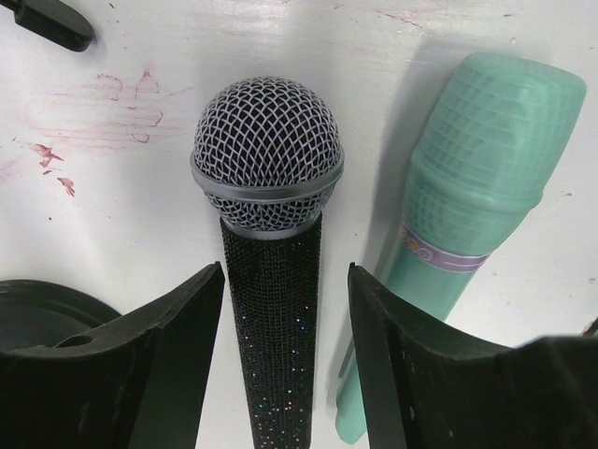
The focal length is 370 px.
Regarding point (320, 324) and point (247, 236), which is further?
point (320, 324)

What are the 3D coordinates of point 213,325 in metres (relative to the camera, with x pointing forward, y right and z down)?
(0.134, -0.032, 0.035)

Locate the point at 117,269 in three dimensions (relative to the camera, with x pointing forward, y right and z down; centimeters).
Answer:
(19.2, -9.7, 2.2)

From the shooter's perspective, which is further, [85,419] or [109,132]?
[109,132]

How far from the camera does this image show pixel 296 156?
10.5 centimetres

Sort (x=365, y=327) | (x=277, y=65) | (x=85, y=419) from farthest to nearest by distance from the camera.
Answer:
(x=277, y=65)
(x=365, y=327)
(x=85, y=419)

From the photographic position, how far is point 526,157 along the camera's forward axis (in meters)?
0.115

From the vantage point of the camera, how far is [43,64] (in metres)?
0.136

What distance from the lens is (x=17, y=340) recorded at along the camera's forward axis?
205mm

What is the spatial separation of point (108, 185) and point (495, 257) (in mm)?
187

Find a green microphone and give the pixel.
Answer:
[467, 187]

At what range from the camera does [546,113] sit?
109 mm

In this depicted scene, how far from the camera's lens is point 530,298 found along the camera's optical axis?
19.6cm

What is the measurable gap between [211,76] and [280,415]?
0.160 metres

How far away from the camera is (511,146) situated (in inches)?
4.49

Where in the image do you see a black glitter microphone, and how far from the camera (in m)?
[271, 234], 0.120 m

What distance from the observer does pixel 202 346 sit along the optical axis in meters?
0.117

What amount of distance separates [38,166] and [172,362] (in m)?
0.125

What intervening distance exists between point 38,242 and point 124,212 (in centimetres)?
5.3
